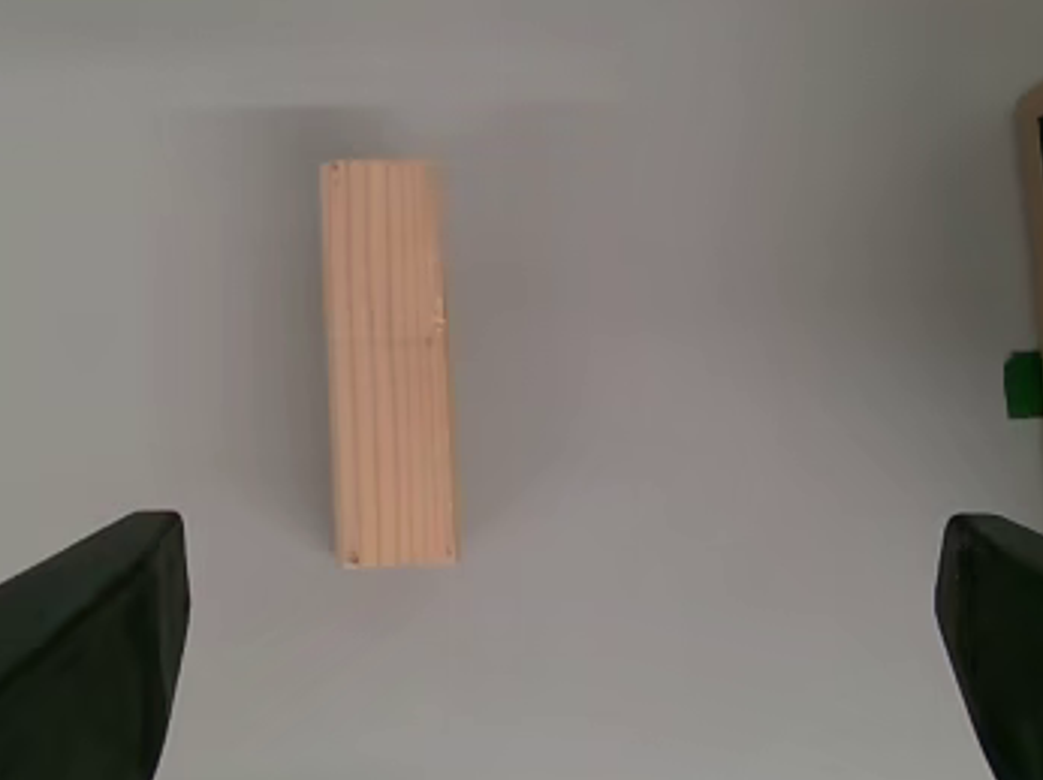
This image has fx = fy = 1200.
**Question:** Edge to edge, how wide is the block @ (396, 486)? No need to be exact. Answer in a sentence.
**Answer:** From the image, the width of the block @ (396, 486) is estimated at 35 mm.

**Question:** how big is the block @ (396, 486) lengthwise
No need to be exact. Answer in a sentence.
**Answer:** The length of the block @ (396, 486) is about 123 mm.

